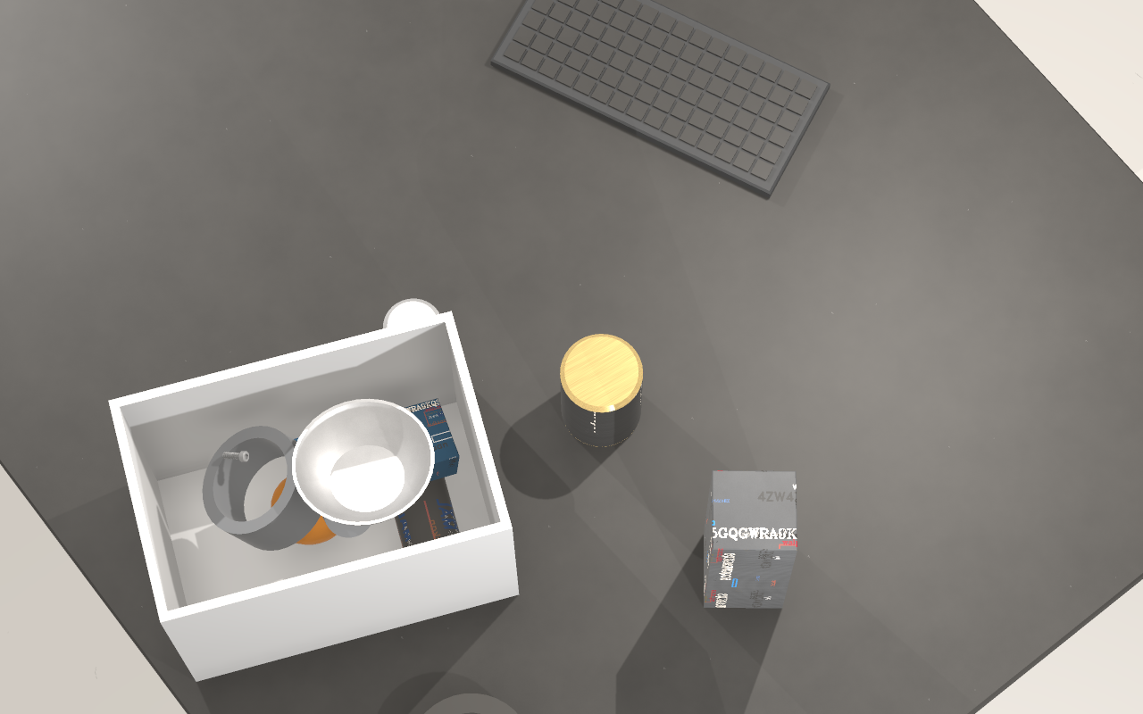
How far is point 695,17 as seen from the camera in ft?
8.904

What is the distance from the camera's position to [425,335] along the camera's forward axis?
239.4 cm

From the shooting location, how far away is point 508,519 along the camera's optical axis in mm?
2318

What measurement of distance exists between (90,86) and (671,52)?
562 millimetres

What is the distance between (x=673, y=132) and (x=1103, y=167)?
1.349ft

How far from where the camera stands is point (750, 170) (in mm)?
2645

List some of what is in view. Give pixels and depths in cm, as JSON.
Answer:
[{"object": "bowl", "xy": [362, 461], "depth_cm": 240.2}]

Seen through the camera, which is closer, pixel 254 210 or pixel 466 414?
pixel 466 414

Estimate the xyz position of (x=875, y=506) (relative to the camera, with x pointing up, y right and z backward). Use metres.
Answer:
(-0.137, 0.278, -2.548)

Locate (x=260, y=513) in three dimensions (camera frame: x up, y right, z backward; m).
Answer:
(-0.143, -0.285, -2.547)

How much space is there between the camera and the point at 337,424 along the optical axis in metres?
2.402

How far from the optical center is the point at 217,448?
252.0 centimetres

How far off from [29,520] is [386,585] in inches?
37.71

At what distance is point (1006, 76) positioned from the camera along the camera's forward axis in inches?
105.93

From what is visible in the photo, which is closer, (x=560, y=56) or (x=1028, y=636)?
(x=1028, y=636)

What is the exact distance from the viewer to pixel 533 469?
2.563 metres

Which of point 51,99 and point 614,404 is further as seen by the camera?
point 51,99

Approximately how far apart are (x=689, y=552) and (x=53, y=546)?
96.7cm
